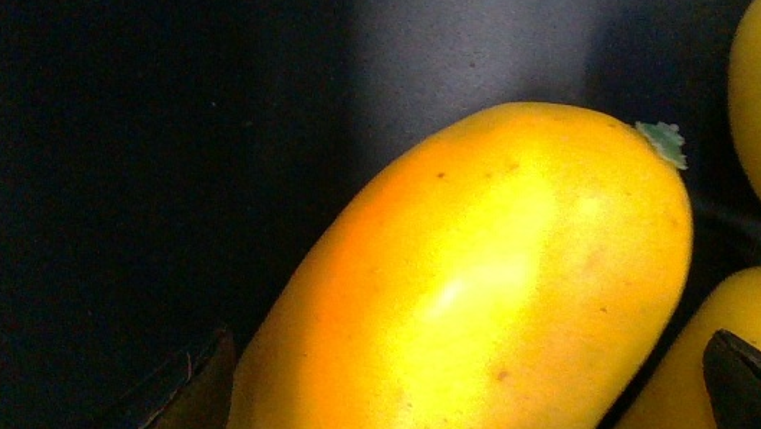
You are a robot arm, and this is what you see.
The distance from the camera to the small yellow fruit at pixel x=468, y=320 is 0.083 m.
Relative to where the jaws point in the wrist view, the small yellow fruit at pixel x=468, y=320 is 0.016 m up.
